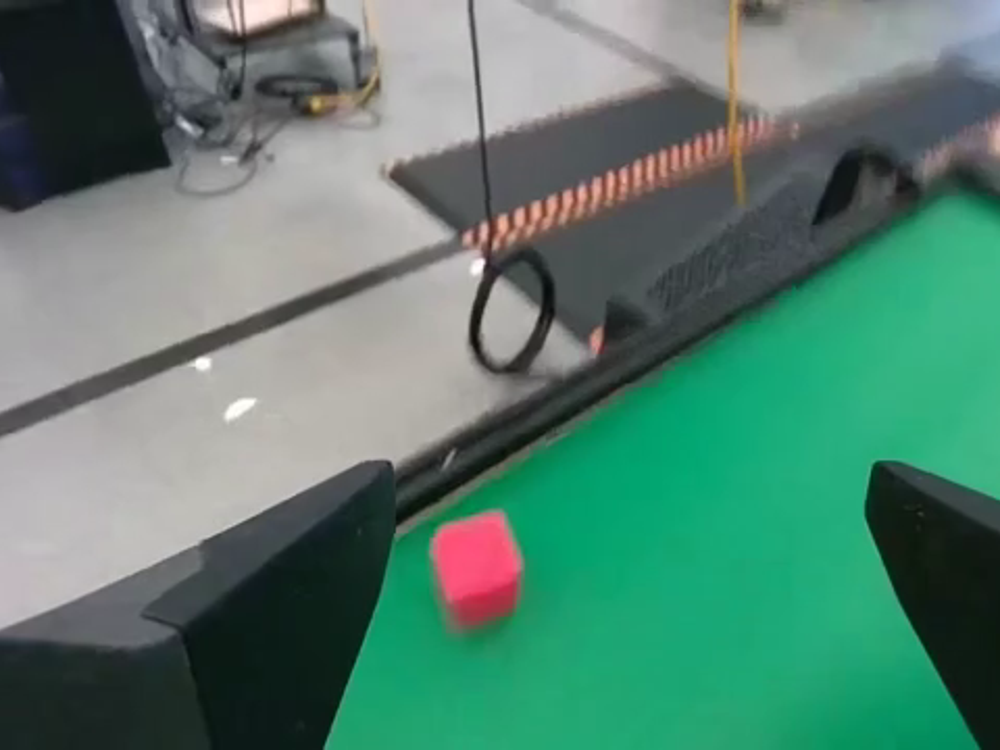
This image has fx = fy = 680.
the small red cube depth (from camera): 27.9 centimeters
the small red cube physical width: 3.7 centimeters
